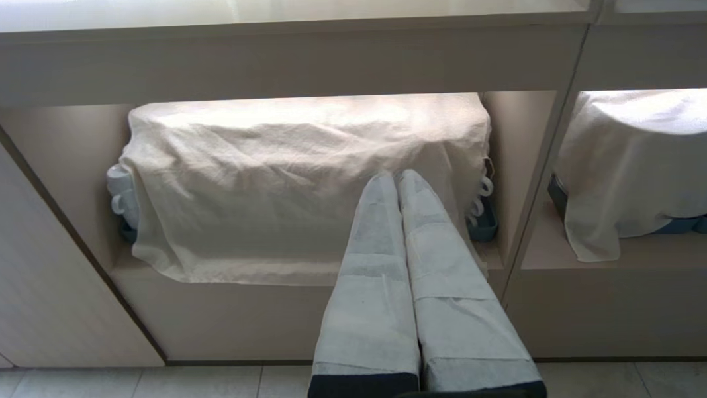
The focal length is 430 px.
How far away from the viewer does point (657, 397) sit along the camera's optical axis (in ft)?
3.41

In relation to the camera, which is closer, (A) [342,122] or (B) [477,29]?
(B) [477,29]

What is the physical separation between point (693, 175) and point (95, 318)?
4.194 feet

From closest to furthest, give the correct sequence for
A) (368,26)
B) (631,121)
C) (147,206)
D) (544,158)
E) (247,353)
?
(368,26) → (544,158) → (631,121) → (147,206) → (247,353)

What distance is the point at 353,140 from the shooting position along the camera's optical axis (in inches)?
33.86

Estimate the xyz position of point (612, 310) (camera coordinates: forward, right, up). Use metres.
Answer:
(0.942, 0.582, -0.251)

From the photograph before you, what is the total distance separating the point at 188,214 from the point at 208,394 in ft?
1.73

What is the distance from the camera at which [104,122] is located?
2.873 ft

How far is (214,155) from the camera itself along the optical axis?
0.87m

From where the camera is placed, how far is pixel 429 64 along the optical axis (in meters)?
0.56

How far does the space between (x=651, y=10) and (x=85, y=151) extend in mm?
926

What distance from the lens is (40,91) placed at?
60.2 centimetres

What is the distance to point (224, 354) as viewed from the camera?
1108mm

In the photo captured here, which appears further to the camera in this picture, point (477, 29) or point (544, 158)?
point (544, 158)

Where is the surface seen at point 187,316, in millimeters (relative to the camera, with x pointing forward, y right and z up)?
(988, -382, -272)

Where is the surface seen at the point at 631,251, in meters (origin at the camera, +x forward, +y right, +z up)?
(0.867, 0.575, -0.108)

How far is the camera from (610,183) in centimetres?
82.2

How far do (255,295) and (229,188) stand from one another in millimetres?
237

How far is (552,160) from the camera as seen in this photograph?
667 millimetres

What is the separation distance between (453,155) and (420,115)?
11.8 cm

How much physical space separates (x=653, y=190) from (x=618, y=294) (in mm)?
239

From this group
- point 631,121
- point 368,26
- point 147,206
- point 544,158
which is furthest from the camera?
point 147,206

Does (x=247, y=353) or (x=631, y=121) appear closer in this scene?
(x=631, y=121)
